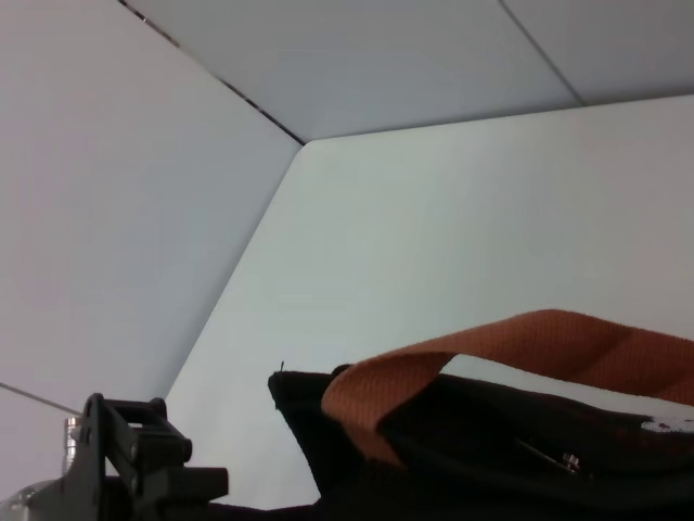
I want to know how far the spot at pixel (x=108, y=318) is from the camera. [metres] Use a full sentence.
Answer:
In camera coordinates, the spot at pixel (x=108, y=318) has a depth of 0.733 m.
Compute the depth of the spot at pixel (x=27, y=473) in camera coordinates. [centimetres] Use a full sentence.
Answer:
From where the picture was taken, the spot at pixel (x=27, y=473) is about 70.3 cm away.
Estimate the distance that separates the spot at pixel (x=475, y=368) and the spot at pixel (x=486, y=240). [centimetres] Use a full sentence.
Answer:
distance from the spot at pixel (x=475, y=368) to the spot at pixel (x=486, y=240) is roughly 10.8 cm
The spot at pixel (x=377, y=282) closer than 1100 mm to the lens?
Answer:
yep
